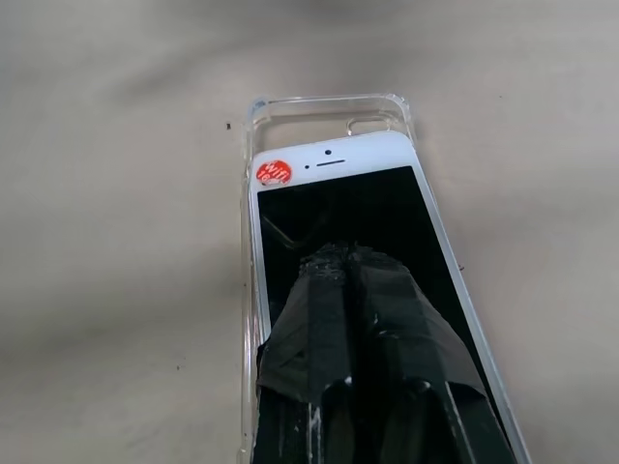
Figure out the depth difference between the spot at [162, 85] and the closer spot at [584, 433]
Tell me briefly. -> Something like 0.049 metres.
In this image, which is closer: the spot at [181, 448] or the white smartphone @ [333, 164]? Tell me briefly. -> That would be the spot at [181, 448].
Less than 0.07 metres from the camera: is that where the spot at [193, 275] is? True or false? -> false
